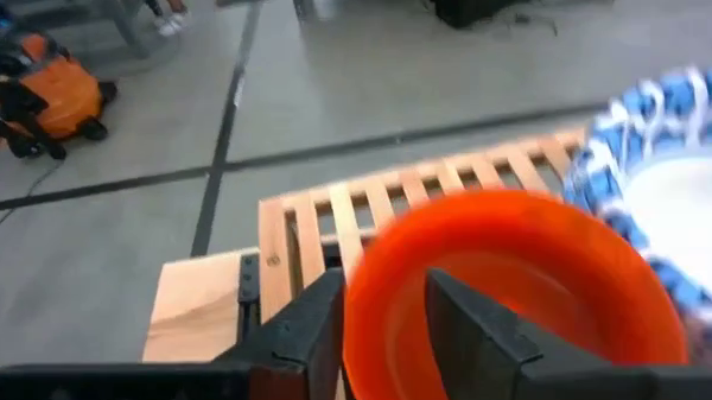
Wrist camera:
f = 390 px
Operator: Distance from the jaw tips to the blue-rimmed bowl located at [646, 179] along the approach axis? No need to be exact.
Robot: around 123 mm
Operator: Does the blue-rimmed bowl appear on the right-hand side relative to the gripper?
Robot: yes
